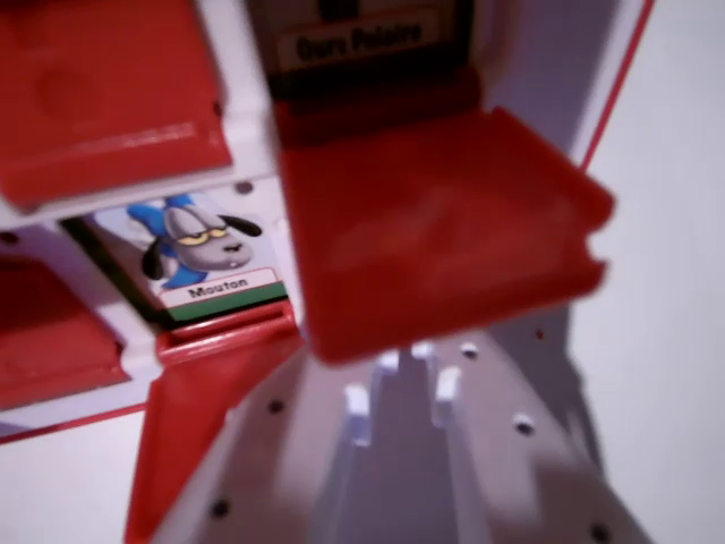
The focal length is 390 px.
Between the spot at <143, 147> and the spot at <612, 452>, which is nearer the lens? The spot at <143, 147>.
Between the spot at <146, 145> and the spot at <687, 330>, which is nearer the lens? The spot at <146, 145>.
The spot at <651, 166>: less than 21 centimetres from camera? Yes.
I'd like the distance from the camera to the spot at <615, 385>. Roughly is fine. Roughly 10 centimetres.
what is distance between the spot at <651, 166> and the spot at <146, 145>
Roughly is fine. Roughly 12 centimetres.
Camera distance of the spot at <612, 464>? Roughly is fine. Roughly 10 centimetres.
